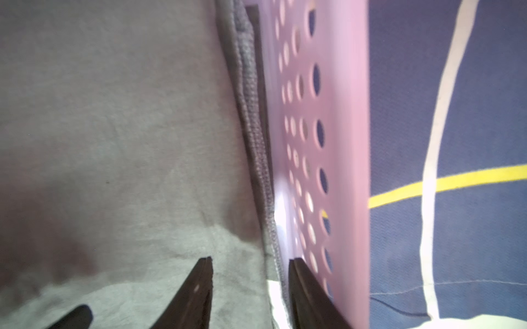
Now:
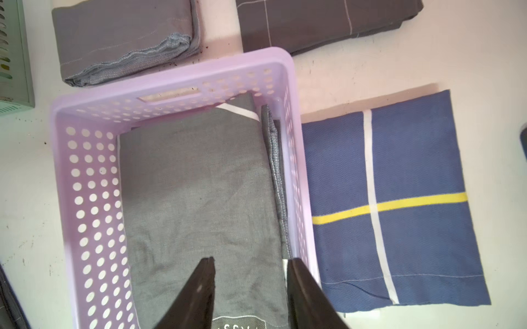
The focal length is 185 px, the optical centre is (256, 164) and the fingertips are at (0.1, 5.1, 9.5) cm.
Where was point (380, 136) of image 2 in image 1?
[481, 44]
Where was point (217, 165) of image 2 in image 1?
[127, 113]
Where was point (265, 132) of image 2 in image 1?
[224, 30]
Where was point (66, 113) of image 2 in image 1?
out of view
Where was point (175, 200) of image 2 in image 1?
[51, 189]
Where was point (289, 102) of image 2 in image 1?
out of view
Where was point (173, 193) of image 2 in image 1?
[42, 176]
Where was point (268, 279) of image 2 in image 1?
[243, 310]
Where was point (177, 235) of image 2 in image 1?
[77, 247]
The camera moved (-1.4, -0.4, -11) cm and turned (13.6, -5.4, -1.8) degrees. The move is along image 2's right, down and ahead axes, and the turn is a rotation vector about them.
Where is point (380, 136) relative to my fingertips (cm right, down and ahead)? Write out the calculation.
Match in image 1: (481, 44)
Lens distortion: small
Corrected for the turn = (481, 44) rotated by (-13.6, 5.4, 1.8) degrees = (501, 96)
Parallax in x = 501 - 380 = 121 px
Pixels from centre = 501 - 256 = 245 px
Depth = (focal length * move right - pixels from centre * move ahead) / parallax = (185 * (-1.4) - 245 * (-11)) / 121 = (-259 - (-2695)) / 121 = 2436 / 121 = 20.1 cm
Right of the camera: about 13.5 cm
Down from the camera: about -2.9 cm
From the fingertips = (right, down, depth) - fingertips = (13.5, -2.9, 20.1) - (0.1, 5.1, 9.5) = (13.4, -8.0, 10.6) cm
Would closing now pinch that exact spot? no
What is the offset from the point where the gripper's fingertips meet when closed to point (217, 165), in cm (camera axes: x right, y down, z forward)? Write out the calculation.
Match in image 1: (127, 113)
Lens distortion: small
Corrected for the turn = (127, 113) rotated by (-13.6, 5.4, 1.8) degrees = (156, 156)
Parallax in x = 156 - 217 = -61 px
Pixels from centre = 156 - 256 = -100 px
Depth = (focal length * move right - pixels from centre * move ahead) / parallax = (185 * (-1.4) - (-100) * (-11)) / (-61) = (-259 - 1100) / (-61) = -1359 / (-61) = 22.3 cm
Right of the camera = (x - centre x) * depth / focal length = (217 - 256) * 22.3 / 185 = -4.7 cm
Down from the camera = (y - centre y) * depth / focal length = (165 - 164) * 22.3 / 185 = 0.1 cm
From the fingertips = (right, down, depth) - fingertips = (-4.7, 0.1, 22.3) - (0.1, 5.1, 9.5) = (-4.8, -5.0, 12.8) cm
Would closing now pinch that exact spot? no
